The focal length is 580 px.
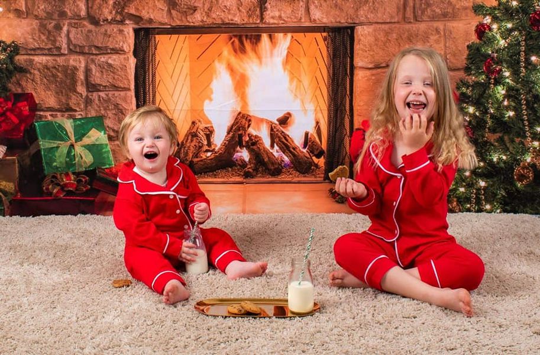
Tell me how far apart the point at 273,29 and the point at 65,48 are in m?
1.04

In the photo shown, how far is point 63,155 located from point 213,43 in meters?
0.95

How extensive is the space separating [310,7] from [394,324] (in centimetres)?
185

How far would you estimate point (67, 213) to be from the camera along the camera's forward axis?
282cm

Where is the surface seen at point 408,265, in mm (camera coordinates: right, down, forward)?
(413, 263, 1730)

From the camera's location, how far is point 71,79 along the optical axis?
2912 millimetres

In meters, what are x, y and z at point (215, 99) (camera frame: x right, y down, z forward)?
(-0.29, -0.42, 3.11)

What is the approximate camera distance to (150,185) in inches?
73.3

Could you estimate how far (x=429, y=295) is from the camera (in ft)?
5.15

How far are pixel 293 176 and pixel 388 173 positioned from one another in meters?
1.45

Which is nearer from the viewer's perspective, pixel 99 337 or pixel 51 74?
pixel 99 337

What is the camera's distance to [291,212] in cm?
285

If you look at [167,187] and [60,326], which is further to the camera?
[167,187]

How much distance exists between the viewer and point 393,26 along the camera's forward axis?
288 cm

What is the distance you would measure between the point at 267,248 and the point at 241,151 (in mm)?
1067

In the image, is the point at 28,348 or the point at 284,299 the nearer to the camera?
the point at 28,348

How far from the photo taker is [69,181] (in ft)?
9.35

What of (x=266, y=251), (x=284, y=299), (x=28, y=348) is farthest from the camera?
(x=266, y=251)

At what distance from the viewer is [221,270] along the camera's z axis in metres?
1.88

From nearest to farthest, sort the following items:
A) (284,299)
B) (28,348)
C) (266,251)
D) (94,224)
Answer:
(28,348)
(284,299)
(266,251)
(94,224)

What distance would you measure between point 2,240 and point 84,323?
995 mm

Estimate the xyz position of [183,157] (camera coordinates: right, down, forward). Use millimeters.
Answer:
(-472, -111, 3158)

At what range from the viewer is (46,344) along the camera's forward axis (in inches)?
54.1
